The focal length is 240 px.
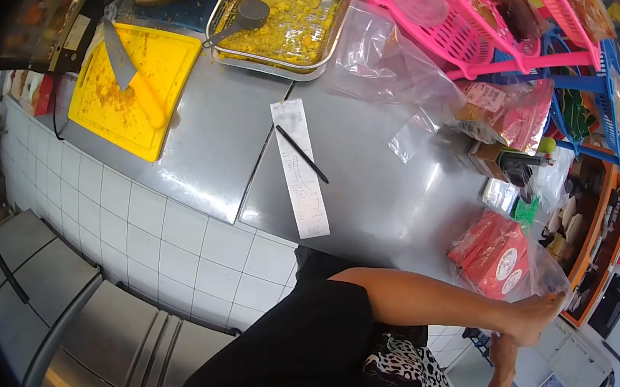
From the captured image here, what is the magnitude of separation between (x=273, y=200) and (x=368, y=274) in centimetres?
22.5

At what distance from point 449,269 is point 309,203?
43.3 centimetres

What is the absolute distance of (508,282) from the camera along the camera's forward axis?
0.428 metres

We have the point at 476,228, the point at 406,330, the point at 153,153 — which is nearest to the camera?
the point at 406,330

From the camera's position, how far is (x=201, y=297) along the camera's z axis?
5.082 ft

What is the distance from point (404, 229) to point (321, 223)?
198 mm

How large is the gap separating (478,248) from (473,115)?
1.018 ft

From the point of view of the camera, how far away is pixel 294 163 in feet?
1.363

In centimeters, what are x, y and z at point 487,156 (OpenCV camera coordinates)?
(36.8, -8.0, 38.7)

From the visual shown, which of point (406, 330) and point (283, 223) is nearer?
point (406, 330)

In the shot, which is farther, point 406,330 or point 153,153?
point 153,153

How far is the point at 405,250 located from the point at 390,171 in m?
0.195

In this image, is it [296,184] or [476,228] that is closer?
[296,184]

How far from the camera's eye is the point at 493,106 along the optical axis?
29.6cm

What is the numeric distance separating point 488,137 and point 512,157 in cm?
9.3

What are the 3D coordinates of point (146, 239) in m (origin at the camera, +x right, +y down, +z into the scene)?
(-1.177, 0.322, 1.360)

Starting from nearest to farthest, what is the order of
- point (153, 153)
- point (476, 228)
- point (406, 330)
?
point (406, 330) → point (153, 153) → point (476, 228)

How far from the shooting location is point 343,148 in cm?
41.8

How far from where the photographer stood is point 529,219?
50.6 cm

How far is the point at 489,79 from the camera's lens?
350 mm

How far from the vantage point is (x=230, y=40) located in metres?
0.323

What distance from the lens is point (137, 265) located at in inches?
56.28

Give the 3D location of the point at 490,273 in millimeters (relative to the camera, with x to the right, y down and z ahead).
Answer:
(396, 181, 386)
